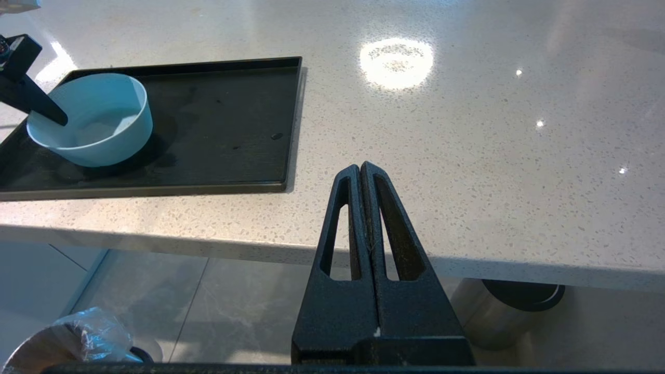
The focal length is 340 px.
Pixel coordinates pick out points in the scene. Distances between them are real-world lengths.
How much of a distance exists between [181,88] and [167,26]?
0.228m

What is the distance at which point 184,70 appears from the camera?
1.588 feet

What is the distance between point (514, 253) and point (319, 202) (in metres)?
0.176

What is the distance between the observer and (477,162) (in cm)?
34.6

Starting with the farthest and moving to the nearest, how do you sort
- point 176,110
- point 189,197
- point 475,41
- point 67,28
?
point 67,28 → point 475,41 → point 176,110 → point 189,197

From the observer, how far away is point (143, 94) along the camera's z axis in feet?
1.239

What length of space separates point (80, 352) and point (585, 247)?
98.2 centimetres

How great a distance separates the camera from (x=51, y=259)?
0.964 metres

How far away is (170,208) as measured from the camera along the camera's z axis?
0.332 metres

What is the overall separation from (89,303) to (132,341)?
231 mm

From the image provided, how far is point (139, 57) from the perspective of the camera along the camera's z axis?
21.04 inches

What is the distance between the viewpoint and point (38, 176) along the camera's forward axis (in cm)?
37.3

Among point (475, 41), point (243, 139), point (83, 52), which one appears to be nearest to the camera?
point (243, 139)

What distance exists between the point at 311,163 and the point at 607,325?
748mm

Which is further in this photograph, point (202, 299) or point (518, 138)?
point (202, 299)

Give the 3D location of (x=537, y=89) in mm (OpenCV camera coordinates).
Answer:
(256, -127, 417)

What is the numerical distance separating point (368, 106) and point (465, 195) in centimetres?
16.5

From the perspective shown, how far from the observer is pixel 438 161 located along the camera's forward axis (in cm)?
35.0

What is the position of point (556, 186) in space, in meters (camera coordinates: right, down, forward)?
(0.216, -0.004, 0.323)

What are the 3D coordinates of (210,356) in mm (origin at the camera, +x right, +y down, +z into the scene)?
(-368, 491, 987)

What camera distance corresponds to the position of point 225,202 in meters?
0.332

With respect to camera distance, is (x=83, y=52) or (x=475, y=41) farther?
(x=83, y=52)

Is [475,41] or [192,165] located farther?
[475,41]
